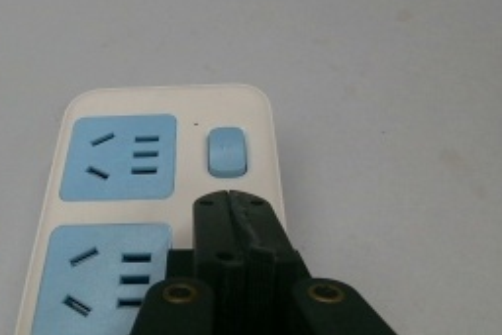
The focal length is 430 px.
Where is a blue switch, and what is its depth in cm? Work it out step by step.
Location: (228, 145)
Endpoints: (208, 152), (246, 152)
Size in the image = 246 - 208 = 38 px
Actual size ≈ 1.1 cm
Distance = focal length × actual size / size in the image = 430 × 1.1 / 38 = 12.4 cm
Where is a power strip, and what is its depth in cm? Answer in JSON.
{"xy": [165, 143], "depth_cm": 13.2}
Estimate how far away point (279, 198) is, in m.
0.114
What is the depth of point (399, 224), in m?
0.144
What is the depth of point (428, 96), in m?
0.174
